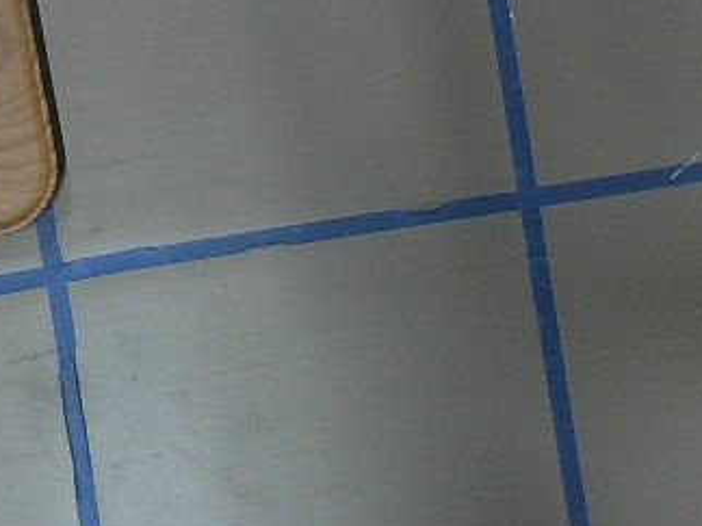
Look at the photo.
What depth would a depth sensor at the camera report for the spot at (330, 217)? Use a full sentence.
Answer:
From where the picture was taken, the spot at (330, 217) is about 19.9 inches away.
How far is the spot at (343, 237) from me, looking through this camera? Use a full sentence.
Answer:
The z-distance from the camera to the spot at (343, 237) is 19.9 inches.
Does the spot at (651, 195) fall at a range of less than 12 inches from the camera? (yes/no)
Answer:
No.
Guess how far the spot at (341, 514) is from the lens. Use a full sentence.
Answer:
The depth of the spot at (341, 514) is 19.9 inches.
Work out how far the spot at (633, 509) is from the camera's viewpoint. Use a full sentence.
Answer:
Seen from the camera, the spot at (633, 509) lies at a depth of 20.5 inches.
